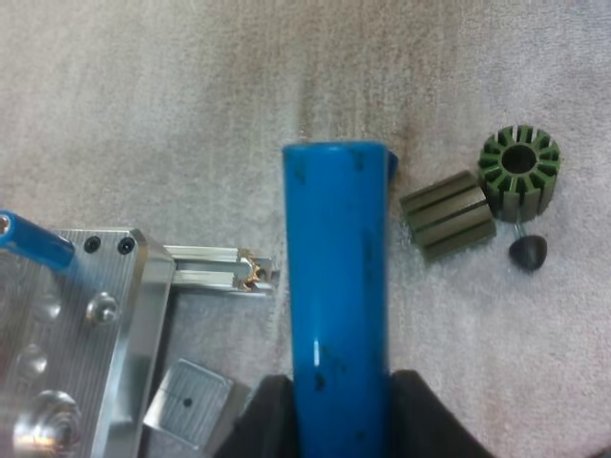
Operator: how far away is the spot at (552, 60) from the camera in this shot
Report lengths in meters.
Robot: Depth: 0.360 m.
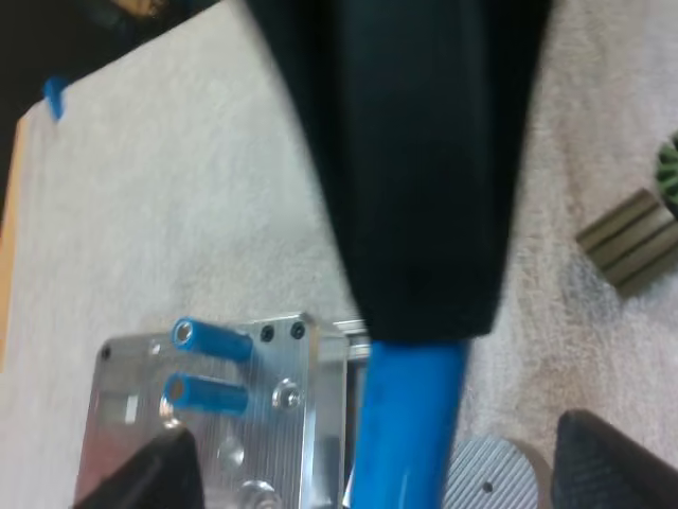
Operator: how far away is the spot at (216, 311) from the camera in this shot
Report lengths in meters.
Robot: Depth: 0.483 m.
